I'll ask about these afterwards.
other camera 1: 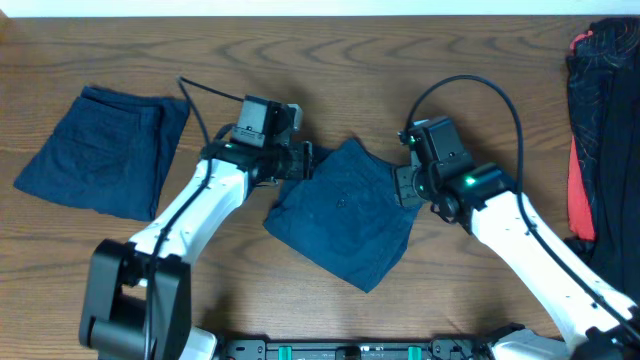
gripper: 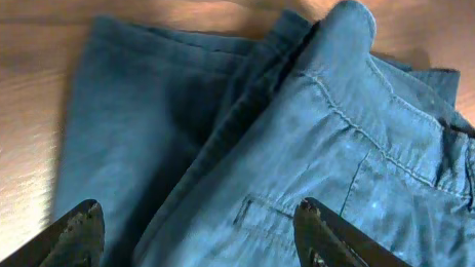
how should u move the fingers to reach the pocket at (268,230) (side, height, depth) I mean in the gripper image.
right by 1.6 inches, down by 3.1 inches, forward by 2.6 inches
